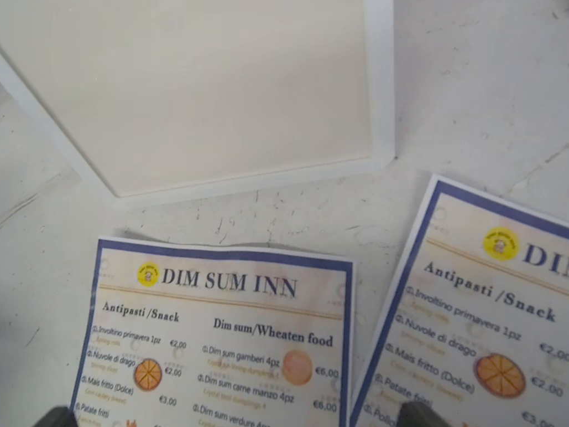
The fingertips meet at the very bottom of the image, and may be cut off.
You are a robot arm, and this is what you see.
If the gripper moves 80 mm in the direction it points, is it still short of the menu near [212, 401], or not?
No.

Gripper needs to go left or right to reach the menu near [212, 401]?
Left.

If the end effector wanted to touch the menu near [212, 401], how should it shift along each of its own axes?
Left 11 mm, down 66 mm and forward 59 mm.

